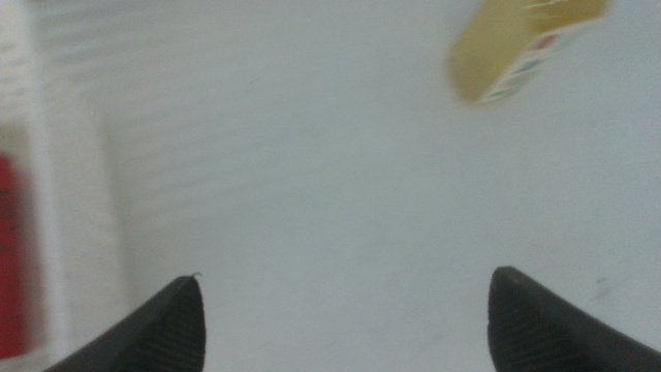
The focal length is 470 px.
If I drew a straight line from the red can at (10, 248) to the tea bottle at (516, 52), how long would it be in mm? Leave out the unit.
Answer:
363
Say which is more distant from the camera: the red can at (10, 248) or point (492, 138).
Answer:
point (492, 138)
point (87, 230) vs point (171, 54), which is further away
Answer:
point (171, 54)
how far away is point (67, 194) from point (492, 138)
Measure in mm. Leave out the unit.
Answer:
332
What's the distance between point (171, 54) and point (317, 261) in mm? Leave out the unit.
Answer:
221
